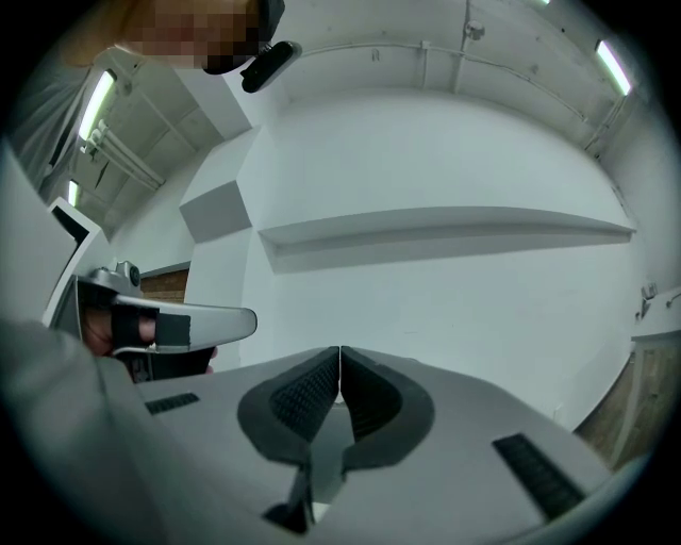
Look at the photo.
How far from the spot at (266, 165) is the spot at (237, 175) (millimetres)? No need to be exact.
About 265 millimetres

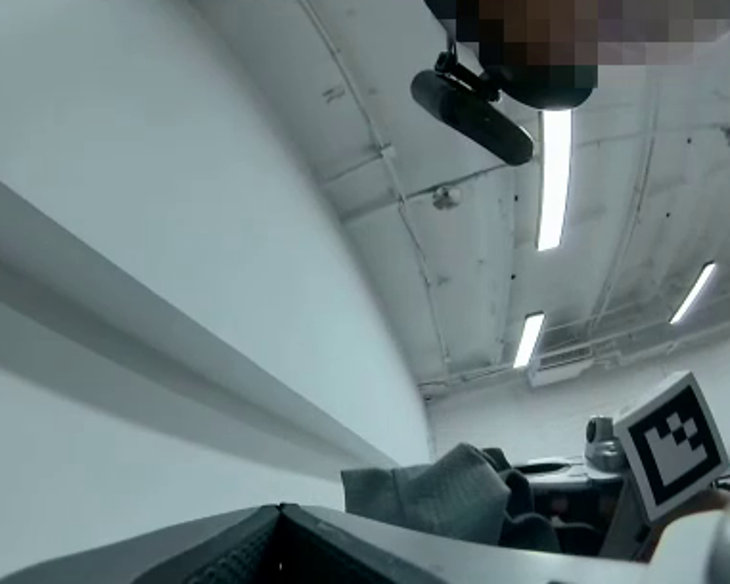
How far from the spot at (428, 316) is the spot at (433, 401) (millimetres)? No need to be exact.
About 2207 millimetres

